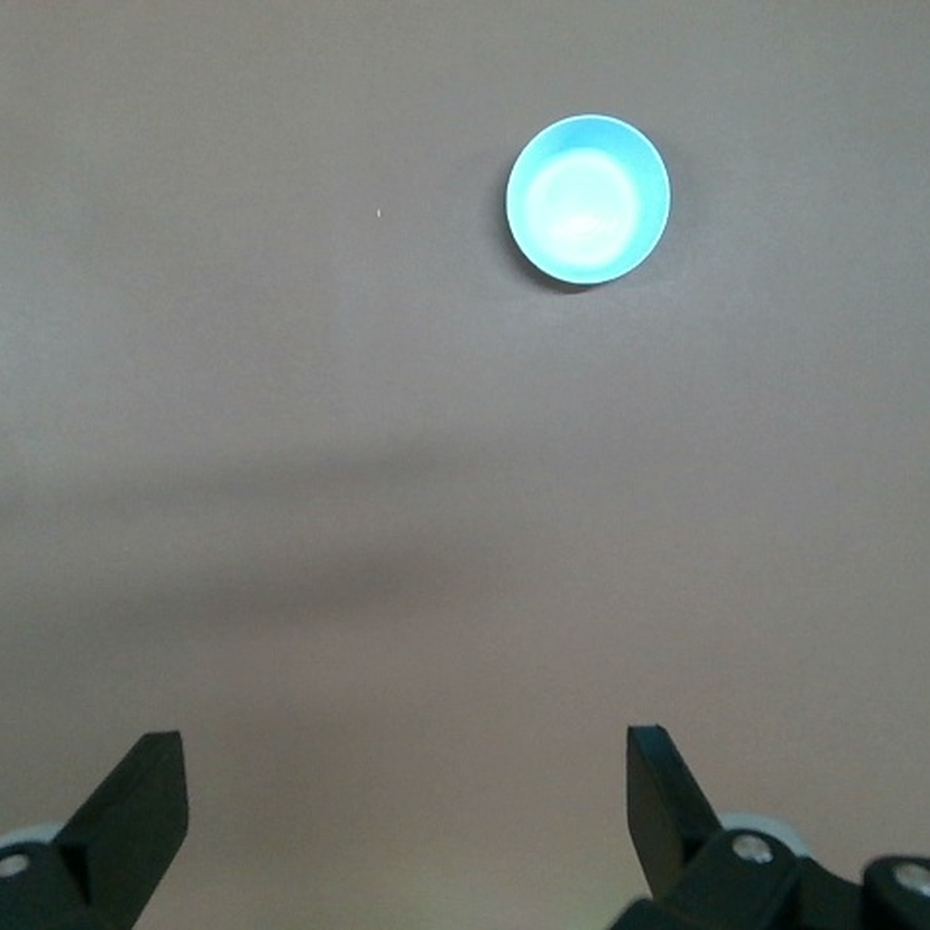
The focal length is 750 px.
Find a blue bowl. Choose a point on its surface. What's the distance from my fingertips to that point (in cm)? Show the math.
Where the fingertips would meet: pixel (406, 741), depth: about 16.4 cm
Blue bowl: pixel (588, 200), depth: about 58.6 cm
Forward = object depth - fingertip depth = 58.6 - 16.4 = 42.2 cm
Right of the fingertips: about 11.4 cm
Down from the fingertips: about -26.9 cm
Straight-line distance = sqrt(forward^2 + right^2 + down^2) = sqrt(42.2^2 + 11.4^2 + (-26.9)^2) = 51.3 cm
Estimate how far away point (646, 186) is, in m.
0.574
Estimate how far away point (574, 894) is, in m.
0.680
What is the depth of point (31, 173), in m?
0.598
